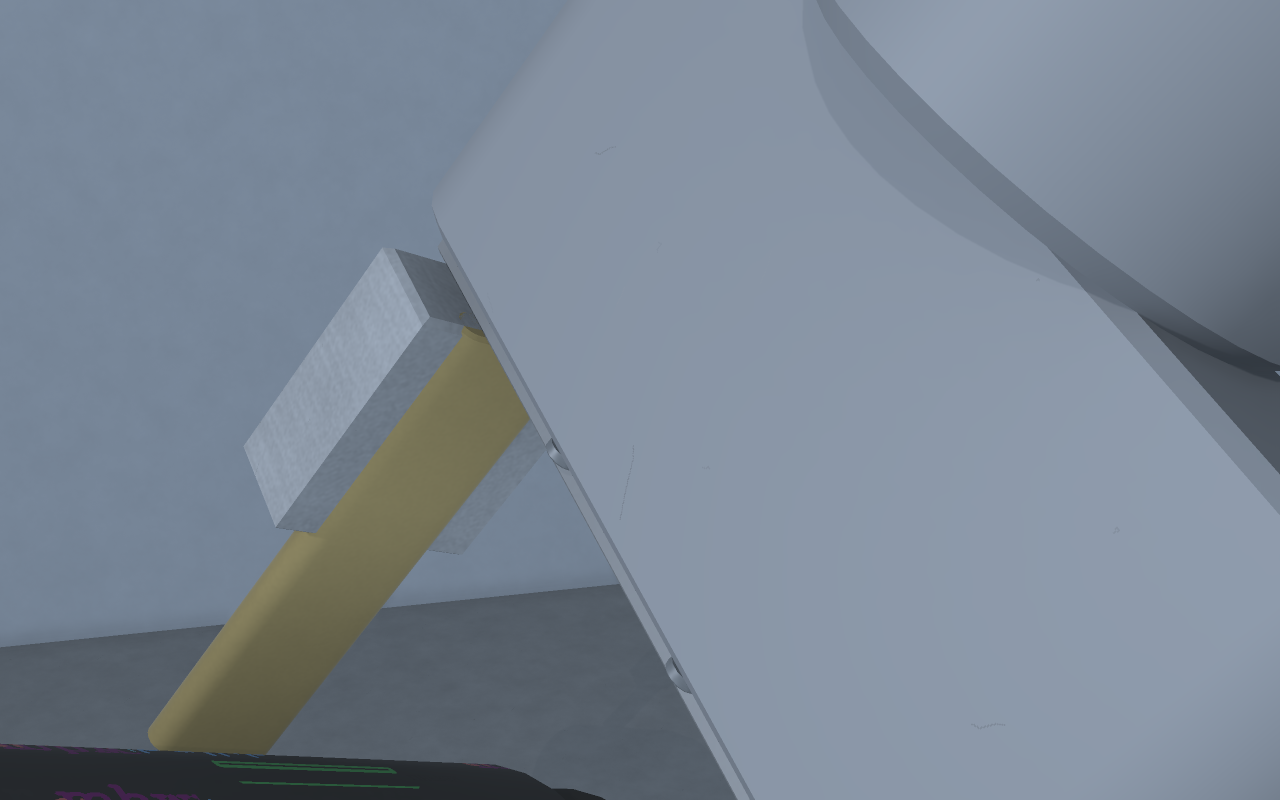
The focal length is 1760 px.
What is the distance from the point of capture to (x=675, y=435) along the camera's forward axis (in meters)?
0.194

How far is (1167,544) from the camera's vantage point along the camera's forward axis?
15.0 centimetres

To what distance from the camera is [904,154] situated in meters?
0.178

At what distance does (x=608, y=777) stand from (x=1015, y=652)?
2.649m

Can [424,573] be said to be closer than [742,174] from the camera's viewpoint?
No

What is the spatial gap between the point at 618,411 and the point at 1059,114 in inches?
2.73

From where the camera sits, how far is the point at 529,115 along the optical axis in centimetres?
22.3

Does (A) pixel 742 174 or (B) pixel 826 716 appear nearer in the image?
(B) pixel 826 716

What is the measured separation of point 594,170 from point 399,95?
2.892m

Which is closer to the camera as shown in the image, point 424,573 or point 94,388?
point 94,388

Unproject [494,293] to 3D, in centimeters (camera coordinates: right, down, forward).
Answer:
(-1.8, -1.3, 22.1)

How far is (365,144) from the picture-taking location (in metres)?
3.045

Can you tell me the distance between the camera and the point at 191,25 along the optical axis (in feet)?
9.571

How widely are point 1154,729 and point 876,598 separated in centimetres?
3.2

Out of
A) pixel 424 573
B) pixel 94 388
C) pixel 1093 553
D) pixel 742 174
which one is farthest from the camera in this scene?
pixel 424 573

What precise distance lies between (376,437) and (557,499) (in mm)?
3106

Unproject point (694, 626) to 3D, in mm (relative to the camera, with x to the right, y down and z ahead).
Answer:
(6, 24, 187)

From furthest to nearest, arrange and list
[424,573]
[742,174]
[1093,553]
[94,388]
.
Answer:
1. [424,573]
2. [94,388]
3. [742,174]
4. [1093,553]

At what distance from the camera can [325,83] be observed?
2997mm

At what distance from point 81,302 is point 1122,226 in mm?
3038

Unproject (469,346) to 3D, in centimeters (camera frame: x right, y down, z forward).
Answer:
(-2.3, -0.7, 23.3)

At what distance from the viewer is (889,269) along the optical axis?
0.177 m

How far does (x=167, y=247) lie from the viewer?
9.914ft
